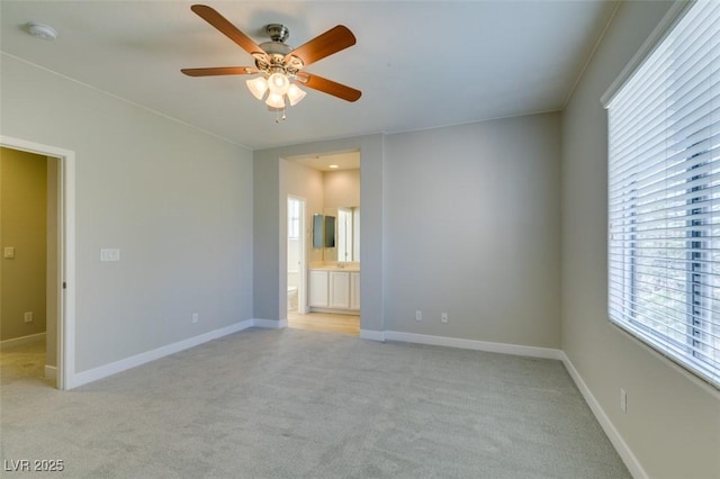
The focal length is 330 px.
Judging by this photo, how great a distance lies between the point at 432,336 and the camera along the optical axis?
4.33 metres

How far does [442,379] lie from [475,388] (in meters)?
0.32

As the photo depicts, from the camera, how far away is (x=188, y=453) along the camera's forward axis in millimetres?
2078

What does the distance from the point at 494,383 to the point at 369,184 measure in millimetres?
2797

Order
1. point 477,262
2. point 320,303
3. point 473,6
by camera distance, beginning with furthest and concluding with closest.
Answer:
point 320,303 > point 477,262 > point 473,6

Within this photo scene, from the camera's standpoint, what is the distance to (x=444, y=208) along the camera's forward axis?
4.28 meters

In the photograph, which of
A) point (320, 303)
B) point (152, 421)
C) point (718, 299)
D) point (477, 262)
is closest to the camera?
point (718, 299)

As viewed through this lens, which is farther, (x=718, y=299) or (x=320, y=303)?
(x=320, y=303)

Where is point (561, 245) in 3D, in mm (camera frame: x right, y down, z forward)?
(2242, 69, 3709)

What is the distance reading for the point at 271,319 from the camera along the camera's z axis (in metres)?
5.18

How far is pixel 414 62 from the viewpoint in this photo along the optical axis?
272 cm

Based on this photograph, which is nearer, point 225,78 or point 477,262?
point 225,78

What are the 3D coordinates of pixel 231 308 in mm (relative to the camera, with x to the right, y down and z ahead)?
(-1896, 1018, 4918)

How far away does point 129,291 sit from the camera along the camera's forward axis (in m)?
3.53

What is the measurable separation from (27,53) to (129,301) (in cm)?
231

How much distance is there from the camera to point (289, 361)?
368 centimetres

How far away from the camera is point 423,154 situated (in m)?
4.38

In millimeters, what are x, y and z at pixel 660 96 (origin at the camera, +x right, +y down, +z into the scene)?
(1520, -724, 1688)

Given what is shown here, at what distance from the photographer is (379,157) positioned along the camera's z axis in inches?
178

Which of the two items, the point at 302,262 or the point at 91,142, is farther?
the point at 302,262

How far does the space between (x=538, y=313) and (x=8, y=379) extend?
17.9 ft

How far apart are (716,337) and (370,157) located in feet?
12.6

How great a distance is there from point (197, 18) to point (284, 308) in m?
3.97
